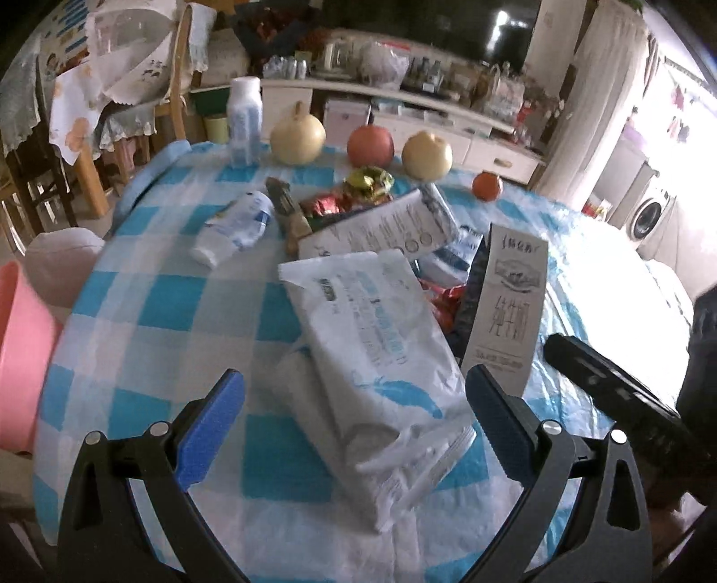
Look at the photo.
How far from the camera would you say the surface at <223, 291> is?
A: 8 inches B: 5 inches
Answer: A
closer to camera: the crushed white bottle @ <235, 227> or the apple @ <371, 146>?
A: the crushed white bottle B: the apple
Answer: A
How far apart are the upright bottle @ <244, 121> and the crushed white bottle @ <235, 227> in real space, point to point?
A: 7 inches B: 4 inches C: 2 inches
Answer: A
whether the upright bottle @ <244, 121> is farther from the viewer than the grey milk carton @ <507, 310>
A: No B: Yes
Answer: B
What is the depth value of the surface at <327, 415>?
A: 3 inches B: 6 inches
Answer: B
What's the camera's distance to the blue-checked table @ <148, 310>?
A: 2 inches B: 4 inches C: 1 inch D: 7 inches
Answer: D
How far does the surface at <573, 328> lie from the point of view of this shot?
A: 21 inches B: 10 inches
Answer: B
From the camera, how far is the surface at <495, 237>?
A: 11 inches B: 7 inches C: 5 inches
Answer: B
